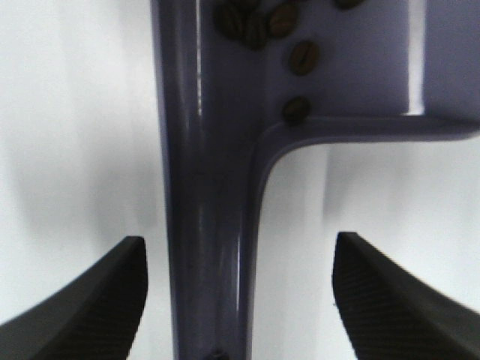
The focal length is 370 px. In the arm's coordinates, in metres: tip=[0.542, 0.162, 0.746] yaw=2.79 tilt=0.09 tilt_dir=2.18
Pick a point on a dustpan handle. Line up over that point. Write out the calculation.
Dustpan handle: at (206, 226)
Where the gripper would land: (233, 224)
Error right in the picture ≈ -0.009 m
Error up in the picture ≈ 0.000 m
Picture right, in the arm's axes = (cos(yaw), sin(yaw)) = (cos(2.79), sin(2.79)) = (-0.939, 0.344)
Picture up, in the arm's axes = (-sin(yaw), cos(yaw)) = (-0.344, -0.939)
Move = error right * picture right + error up * picture up = -0.009 * (-0.939, 0.344) + 0.000 * (-0.344, -0.939) = (0.008, -0.003) m
New position = tip + move = (0.542, 0.162) + (0.008, -0.003) = (0.550, 0.159) m
Length of the move = sqrt(0.008^2 + (-0.003)^2) = 0.009 m
Lined up already (within 0.02 m)? 0.009 < 0.02, so yes
